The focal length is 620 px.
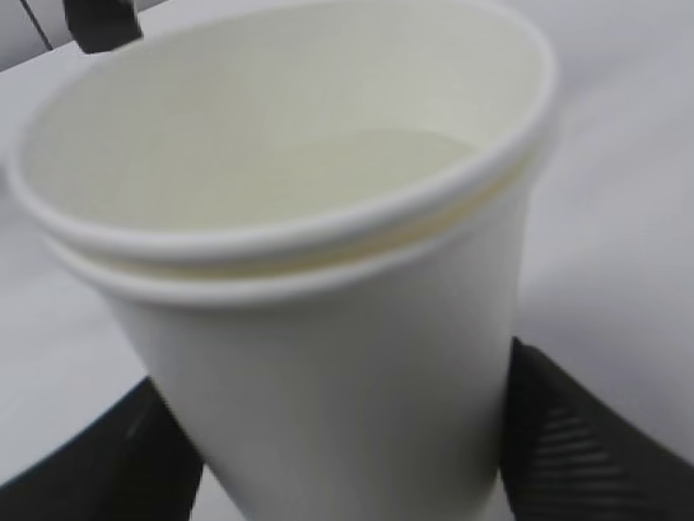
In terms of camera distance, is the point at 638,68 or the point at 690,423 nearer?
the point at 690,423

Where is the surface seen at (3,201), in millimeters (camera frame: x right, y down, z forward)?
(-219, -37, 405)

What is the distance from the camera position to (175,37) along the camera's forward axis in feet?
0.35

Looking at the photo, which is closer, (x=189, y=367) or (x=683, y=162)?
(x=189, y=367)

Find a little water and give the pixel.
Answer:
(381, 161)

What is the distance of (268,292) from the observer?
62 millimetres

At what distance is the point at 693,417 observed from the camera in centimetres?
16.0

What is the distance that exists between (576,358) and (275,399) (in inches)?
5.20

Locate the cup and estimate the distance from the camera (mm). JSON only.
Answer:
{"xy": [331, 353], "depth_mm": 70}

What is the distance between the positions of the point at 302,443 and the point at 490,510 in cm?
9.4

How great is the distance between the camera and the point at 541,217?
237mm

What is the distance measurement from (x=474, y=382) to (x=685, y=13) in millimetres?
329

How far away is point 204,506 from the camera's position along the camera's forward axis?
18.3cm

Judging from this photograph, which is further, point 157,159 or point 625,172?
point 625,172

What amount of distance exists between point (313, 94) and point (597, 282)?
0.432 ft

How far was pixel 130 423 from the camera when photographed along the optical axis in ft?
0.29

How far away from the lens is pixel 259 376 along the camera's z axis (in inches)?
2.87

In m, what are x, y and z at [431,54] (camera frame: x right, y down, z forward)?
(0.014, -0.034, 0.103)

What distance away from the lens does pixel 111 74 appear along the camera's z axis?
10.0cm
